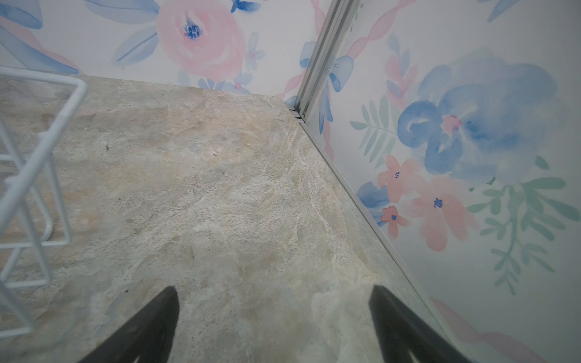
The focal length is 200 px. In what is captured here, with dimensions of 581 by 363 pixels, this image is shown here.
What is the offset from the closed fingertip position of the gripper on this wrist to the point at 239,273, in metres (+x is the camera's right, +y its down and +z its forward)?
(-0.033, 0.032, 0.100)

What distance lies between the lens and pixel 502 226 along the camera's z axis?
22.9cm

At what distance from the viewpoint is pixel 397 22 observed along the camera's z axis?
0.313 metres

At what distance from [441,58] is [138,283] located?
415 mm

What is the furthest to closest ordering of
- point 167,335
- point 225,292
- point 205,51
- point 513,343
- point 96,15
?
point 205,51 → point 96,15 → point 513,343 → point 225,292 → point 167,335

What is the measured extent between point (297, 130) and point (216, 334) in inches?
12.85

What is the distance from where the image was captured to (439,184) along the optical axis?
0.917ft

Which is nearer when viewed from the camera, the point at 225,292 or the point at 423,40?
the point at 225,292

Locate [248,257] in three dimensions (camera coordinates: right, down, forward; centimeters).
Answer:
(-2.7, 7.2, 20.8)

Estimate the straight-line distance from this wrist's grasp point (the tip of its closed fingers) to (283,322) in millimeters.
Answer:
109

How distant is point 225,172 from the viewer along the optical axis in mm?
271

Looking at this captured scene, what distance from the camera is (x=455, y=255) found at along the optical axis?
10.58 inches

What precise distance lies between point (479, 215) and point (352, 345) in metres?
0.212

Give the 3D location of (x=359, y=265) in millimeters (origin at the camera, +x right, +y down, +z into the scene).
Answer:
(100, 94, 242)

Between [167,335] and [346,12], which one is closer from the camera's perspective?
[167,335]

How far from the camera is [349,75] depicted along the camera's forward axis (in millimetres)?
398

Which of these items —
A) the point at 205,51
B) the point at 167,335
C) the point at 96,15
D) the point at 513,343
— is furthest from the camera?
the point at 205,51

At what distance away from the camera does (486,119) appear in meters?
0.234

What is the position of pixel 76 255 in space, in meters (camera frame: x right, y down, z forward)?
(-0.160, 0.056, 0.165)

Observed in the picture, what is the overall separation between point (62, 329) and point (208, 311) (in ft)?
0.307

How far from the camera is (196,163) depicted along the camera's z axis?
0.872ft

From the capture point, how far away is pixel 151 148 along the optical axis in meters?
0.260

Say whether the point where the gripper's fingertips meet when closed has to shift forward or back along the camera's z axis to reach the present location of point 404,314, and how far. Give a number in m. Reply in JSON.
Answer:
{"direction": "back", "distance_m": 0.023}

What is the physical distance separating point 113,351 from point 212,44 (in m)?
0.410

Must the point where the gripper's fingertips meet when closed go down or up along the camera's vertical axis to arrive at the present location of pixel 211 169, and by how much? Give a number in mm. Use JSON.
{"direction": "up", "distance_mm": 66}

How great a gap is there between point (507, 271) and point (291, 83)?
447 millimetres

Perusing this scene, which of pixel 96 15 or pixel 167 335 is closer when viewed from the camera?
pixel 167 335
